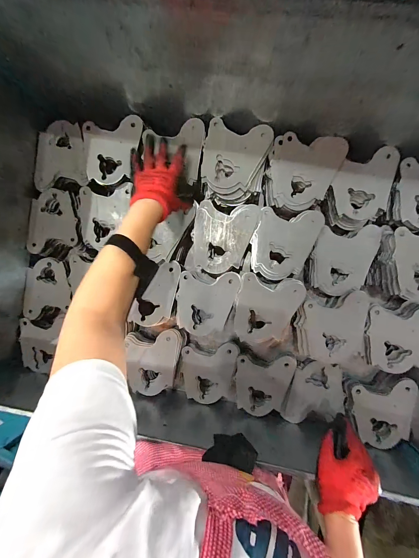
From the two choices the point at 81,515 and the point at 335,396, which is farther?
the point at 335,396

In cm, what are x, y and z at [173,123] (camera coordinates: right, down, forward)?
(-8.5, -36.5, 57.2)

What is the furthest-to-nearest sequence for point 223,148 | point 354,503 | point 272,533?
1. point 223,148
2. point 354,503
3. point 272,533

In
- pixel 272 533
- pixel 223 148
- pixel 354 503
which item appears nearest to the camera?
pixel 272 533

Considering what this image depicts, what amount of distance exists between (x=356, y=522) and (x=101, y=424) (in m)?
0.423

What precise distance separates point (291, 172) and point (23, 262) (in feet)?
2.112

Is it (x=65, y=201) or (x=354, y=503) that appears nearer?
(x=354, y=503)

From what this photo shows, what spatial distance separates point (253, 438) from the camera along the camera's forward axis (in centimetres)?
56.6

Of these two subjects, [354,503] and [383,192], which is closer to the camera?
[354,503]

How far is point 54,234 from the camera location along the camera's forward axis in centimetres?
58.5

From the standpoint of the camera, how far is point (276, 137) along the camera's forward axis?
501mm

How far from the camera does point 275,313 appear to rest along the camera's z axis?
20.51 inches

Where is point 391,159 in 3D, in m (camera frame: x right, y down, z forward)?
(0.373, -0.244, 0.500)

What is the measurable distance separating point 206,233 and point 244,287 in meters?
0.143

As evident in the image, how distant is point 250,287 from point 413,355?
362 millimetres

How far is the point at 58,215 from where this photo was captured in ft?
1.893

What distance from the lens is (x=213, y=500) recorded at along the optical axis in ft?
0.713

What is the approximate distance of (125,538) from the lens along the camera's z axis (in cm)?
13.8

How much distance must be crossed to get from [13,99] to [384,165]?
77.2 centimetres

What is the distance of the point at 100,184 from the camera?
54.4 centimetres

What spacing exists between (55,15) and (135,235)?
384 mm

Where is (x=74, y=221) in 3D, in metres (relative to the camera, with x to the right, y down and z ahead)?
(-0.312, -0.134, 0.565)

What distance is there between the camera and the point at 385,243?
19.89 inches
